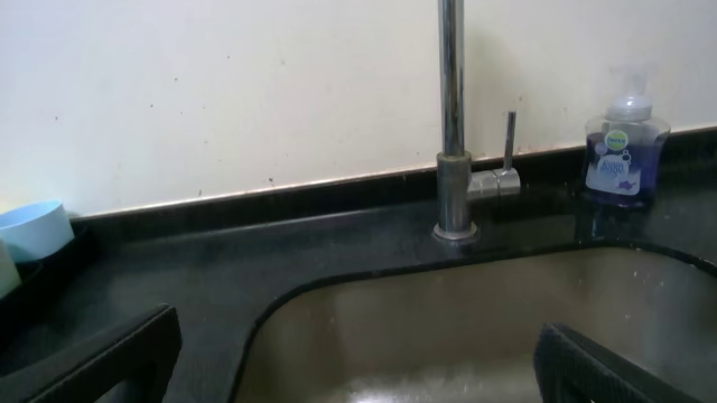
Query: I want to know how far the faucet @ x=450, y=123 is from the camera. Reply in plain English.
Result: The camera is 37.9 centimeters from the faucet @ x=450, y=123.
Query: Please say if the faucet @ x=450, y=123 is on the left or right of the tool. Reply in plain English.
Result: Right!
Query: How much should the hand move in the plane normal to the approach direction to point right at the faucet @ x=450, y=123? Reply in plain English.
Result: To center the faucet @ x=450, y=123 on the tool axis, the gripper moves 9.1 centimeters to the right and 2.9 centimeters down.
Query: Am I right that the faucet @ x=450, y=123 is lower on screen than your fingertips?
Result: No.
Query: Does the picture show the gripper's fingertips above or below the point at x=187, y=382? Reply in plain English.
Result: The gripper's fingertips appear above the point at x=187, y=382 in the picture.
